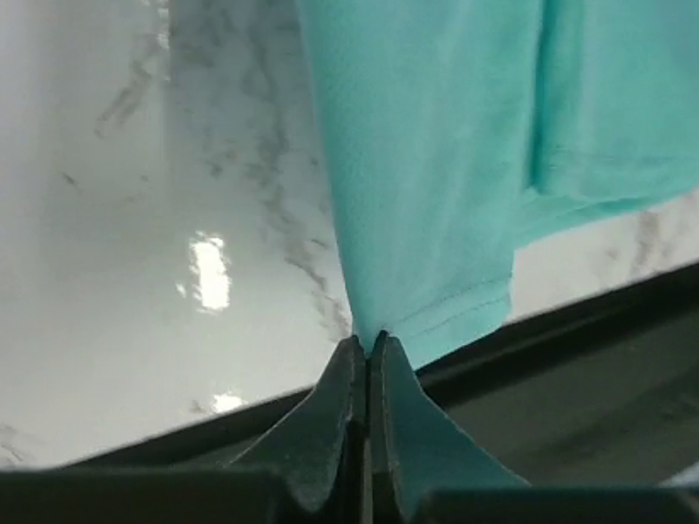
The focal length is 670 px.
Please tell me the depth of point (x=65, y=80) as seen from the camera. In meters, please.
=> Around 0.15 m.
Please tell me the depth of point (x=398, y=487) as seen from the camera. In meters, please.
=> Around 0.07 m.
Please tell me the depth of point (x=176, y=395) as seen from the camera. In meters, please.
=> Around 0.19 m.
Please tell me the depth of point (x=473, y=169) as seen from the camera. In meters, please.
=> Around 0.18 m.
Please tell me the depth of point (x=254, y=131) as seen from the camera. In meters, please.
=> Around 0.18 m.
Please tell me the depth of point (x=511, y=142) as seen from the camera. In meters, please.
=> Around 0.19 m.
